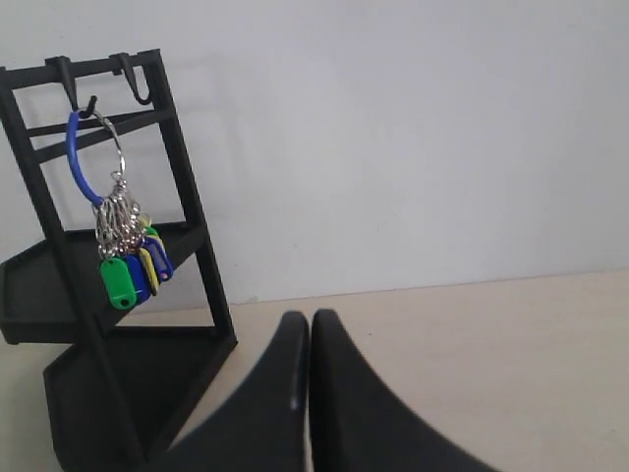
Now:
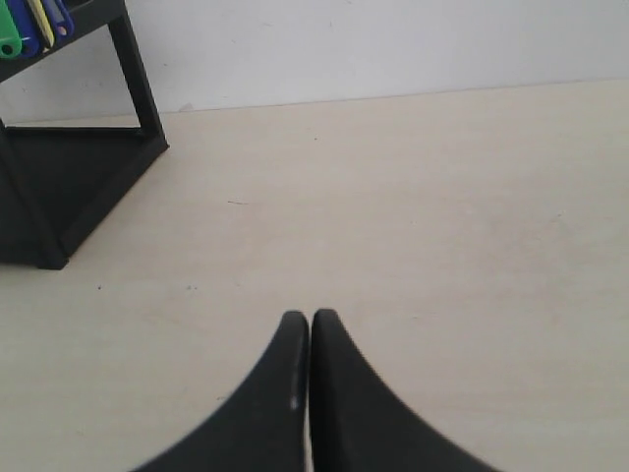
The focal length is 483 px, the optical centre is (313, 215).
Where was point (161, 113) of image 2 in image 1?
[232, 309]
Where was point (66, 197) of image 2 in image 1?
[149, 401]
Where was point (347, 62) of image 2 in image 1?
[394, 258]
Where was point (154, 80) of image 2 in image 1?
[226, 278]
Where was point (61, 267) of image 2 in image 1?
out of view
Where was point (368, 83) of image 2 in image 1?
[414, 274]
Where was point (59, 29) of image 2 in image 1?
[162, 275]
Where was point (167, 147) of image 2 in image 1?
[236, 343]
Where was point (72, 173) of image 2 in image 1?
[154, 374]
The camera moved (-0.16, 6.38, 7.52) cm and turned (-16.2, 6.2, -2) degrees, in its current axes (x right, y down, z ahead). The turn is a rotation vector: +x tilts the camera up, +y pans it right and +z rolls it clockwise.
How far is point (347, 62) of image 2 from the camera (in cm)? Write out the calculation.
Match in image 1: (394, 258)
Lens distortion: small
Corrected for the turn = (394, 258) rotated by (16.2, -6.2, 2) degrees = (342, 122)
Parallax in y = 122 - 62 = 60 px
Pixels from centre = 122 - 215 = -93 px
Depth = (focal length * move down - pixels from centre * move ahead) / parallax = (483 * 6.38 - (-93) * 7.52) / 60 = (3081.54 - (-699.36)) / 60 = 3780.9 / 60 = 63.0 cm
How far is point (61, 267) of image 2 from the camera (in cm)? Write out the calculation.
Match in image 1: out of view, so can't triangulate
Estimated depth ~ 43.1 cm
